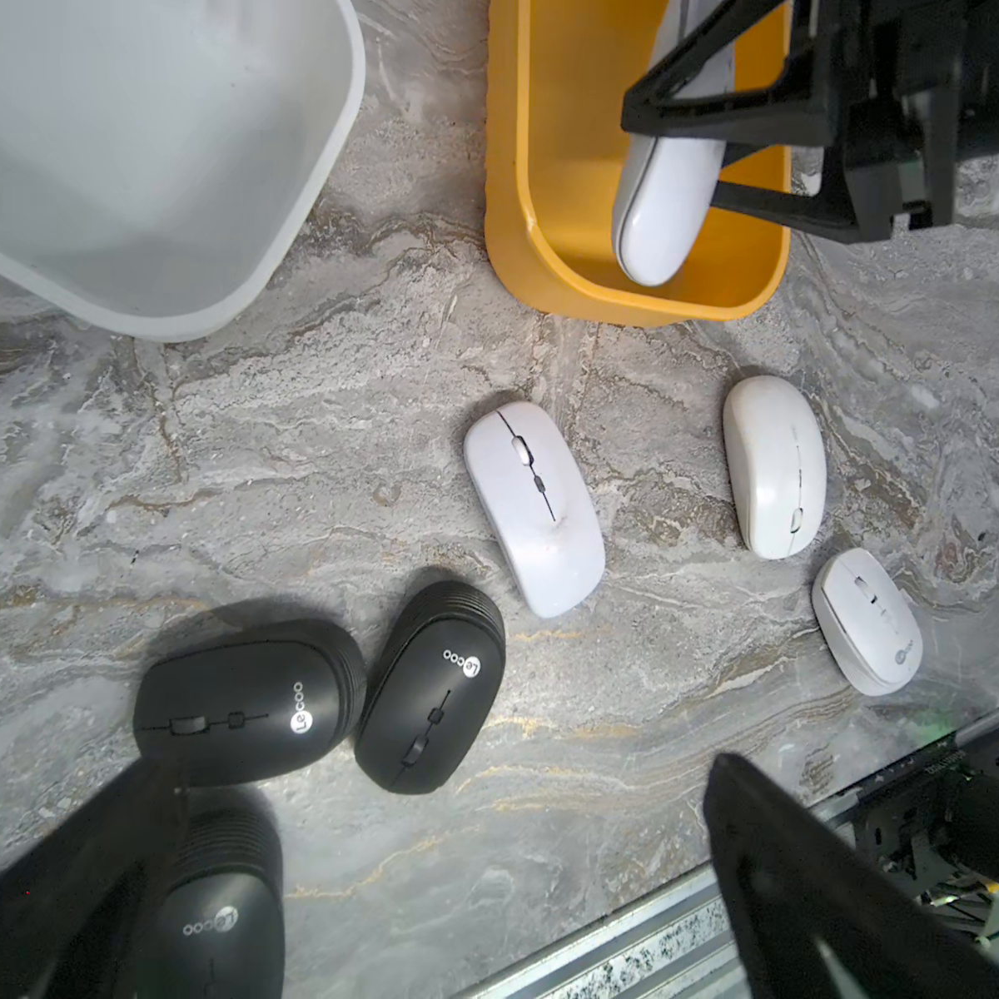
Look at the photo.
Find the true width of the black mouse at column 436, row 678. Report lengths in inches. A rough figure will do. around 2 inches
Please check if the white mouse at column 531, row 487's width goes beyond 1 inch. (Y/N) Y
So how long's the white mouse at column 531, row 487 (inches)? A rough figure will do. around 4 inches
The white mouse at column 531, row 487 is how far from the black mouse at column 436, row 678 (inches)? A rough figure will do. around 4 inches
